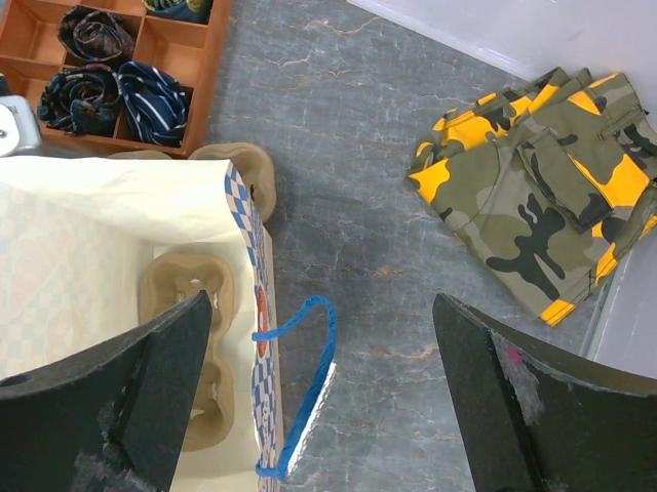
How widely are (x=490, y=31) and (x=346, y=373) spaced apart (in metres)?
0.484

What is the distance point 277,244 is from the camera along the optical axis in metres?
0.512

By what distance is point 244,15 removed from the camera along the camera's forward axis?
1.841ft

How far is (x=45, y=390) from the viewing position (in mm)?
65

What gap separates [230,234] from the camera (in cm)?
43.7

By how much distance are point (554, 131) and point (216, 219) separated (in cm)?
43.2

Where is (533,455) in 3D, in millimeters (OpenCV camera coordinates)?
(41, 41, 79)

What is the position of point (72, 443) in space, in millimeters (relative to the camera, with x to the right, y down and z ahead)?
(-43, 33, 67)

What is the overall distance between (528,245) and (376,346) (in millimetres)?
223

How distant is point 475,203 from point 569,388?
45.7cm

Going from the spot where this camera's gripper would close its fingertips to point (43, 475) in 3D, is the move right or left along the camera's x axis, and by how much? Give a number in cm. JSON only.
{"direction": "left", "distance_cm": 4.3}

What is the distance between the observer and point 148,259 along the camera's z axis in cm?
47.2

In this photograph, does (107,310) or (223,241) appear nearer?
(107,310)

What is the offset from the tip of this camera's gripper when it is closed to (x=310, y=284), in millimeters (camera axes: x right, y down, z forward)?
(-18, 27, 357)

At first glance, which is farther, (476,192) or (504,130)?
(504,130)

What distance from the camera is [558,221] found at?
48.6cm

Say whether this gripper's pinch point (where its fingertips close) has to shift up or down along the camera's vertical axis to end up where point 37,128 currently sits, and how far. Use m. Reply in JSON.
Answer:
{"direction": "up", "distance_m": 0.105}

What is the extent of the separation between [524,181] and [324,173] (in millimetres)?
251

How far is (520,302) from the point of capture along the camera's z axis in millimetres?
490

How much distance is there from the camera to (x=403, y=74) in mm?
555

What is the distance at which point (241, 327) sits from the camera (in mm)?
472

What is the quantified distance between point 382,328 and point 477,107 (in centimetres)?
32.5

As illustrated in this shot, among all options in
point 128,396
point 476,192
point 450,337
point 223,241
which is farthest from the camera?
point 476,192

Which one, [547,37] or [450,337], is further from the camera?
[547,37]

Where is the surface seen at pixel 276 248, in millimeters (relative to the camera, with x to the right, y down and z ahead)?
(-64, 2, 512)

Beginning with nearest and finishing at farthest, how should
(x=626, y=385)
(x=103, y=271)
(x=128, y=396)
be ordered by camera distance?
(x=626, y=385) < (x=128, y=396) < (x=103, y=271)

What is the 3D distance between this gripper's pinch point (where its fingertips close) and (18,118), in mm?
269
